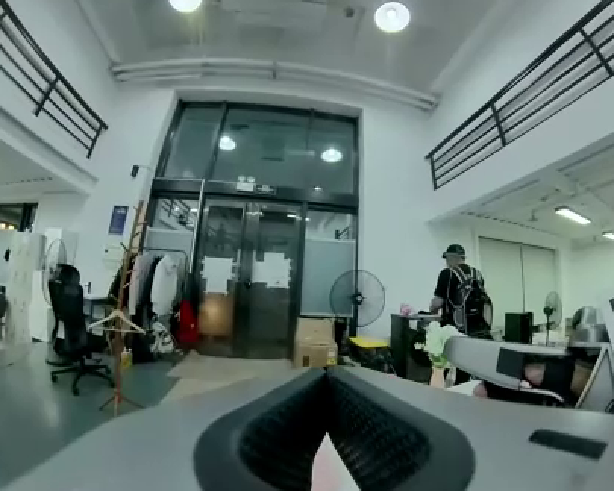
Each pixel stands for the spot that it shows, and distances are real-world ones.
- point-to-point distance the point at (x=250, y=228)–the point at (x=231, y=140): 1.89 m
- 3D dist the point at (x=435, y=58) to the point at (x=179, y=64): 4.96 m
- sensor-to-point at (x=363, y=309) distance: 3.49 m
